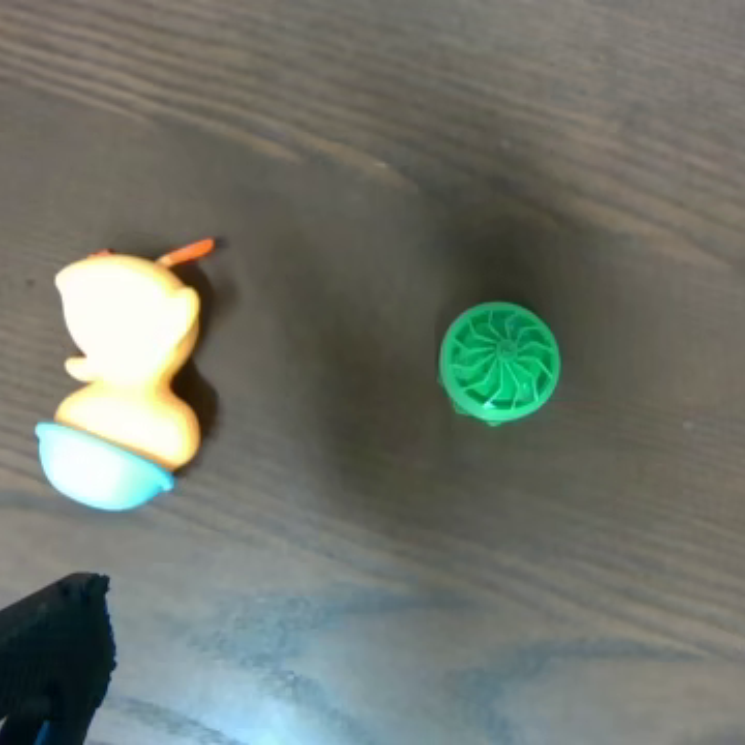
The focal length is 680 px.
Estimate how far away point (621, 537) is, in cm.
29.8
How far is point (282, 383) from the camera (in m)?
0.302
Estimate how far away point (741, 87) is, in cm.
36.2
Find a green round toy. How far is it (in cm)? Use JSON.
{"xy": [497, 348], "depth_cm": 28.5}
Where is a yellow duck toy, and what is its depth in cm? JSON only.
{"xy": [121, 435], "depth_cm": 25.1}
